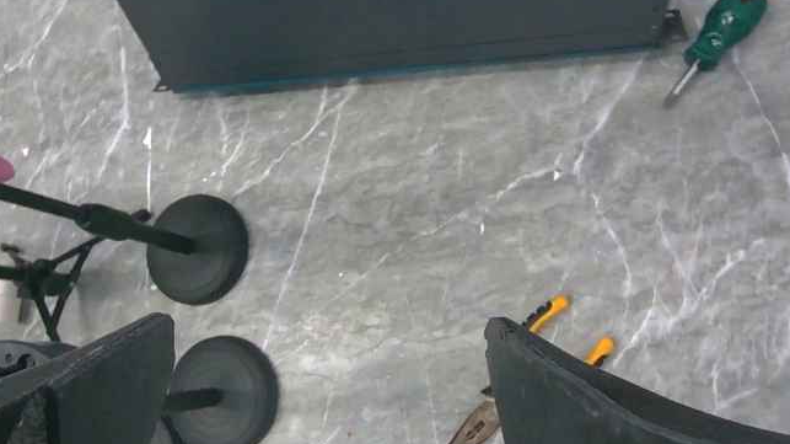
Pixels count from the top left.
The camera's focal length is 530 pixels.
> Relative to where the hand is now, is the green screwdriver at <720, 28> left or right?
That's right.
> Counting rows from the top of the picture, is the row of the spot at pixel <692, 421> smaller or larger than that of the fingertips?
The row number is larger for the spot at pixel <692, 421>.
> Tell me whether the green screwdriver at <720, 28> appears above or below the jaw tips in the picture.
The green screwdriver at <720, 28> appears above the jaw tips in the picture.
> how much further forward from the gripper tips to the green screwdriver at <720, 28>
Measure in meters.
0.300 m or so.
